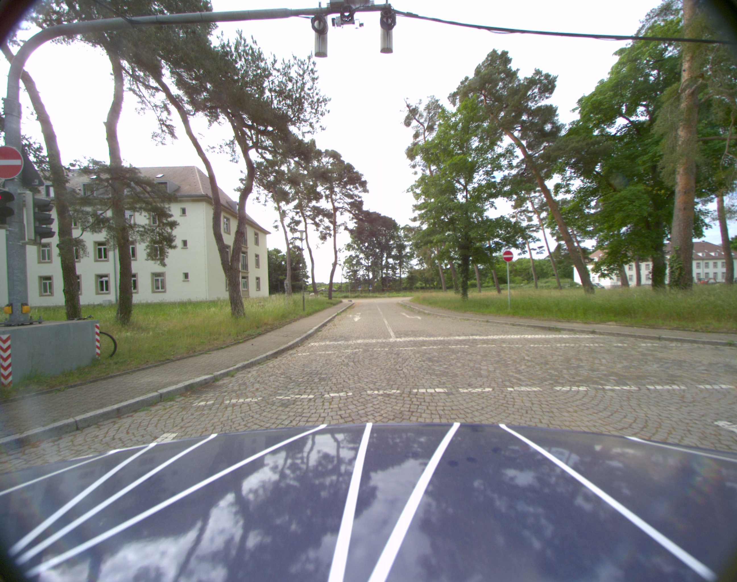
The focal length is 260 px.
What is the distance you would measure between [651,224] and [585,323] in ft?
54.1

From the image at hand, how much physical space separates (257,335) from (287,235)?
678 inches

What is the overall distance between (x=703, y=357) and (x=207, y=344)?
1289 cm

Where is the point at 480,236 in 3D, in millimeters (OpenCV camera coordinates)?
(7290, -3756, 17075)

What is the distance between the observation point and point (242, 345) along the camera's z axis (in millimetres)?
8194

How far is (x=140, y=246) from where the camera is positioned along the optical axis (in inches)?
313

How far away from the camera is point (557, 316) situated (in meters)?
11.1

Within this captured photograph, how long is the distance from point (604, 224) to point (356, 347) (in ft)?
66.5

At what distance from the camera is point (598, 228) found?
704 inches

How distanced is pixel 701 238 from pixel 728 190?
14.3 m

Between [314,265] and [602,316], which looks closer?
[602,316]

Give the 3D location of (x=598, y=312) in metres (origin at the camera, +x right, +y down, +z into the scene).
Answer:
(8.83, 0.71, 9.98)

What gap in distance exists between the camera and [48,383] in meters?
4.58

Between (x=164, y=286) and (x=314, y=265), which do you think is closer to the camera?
(x=164, y=286)

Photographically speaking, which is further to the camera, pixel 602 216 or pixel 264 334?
pixel 602 216

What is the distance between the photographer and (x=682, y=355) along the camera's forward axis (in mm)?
6342

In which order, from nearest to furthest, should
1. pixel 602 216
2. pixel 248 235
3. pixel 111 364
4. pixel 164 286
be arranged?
pixel 111 364, pixel 602 216, pixel 164 286, pixel 248 235

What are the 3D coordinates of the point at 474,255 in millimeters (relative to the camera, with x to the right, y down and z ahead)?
(7311, -2701, 18072)

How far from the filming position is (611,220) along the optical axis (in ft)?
56.7

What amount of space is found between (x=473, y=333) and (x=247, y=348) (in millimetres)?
7926

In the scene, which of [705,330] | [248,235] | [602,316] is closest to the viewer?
[705,330]

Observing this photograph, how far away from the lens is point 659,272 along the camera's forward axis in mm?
16980

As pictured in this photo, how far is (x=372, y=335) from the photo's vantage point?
9.84 metres
